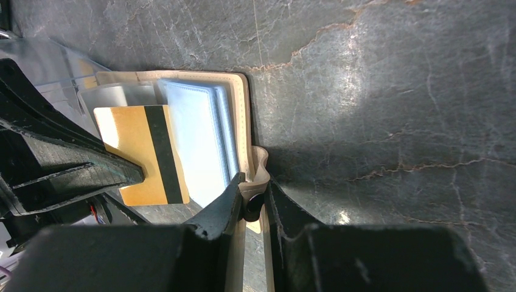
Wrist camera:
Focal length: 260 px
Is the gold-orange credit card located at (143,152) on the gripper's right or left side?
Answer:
Left.
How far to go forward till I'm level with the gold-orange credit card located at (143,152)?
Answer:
Approximately 36 millimeters.
